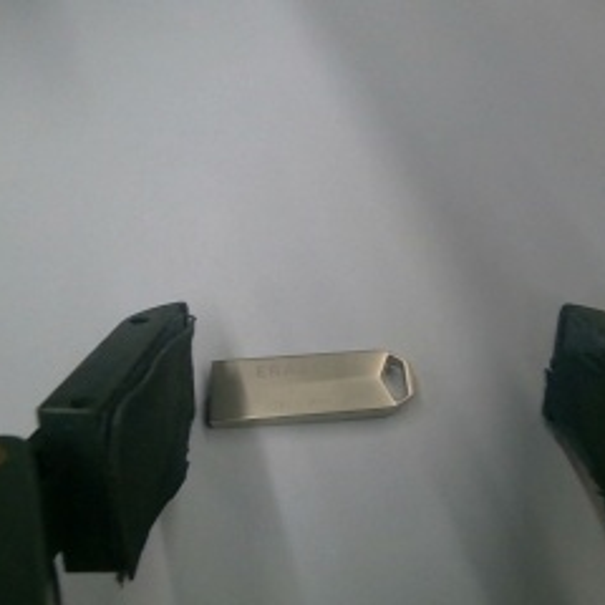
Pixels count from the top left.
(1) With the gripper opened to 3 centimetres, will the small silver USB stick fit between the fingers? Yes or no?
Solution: Yes
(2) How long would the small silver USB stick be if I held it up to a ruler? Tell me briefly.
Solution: It's about 4.0 centimetres long.
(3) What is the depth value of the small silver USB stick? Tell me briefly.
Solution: Estimated at 10.6 centimetres.
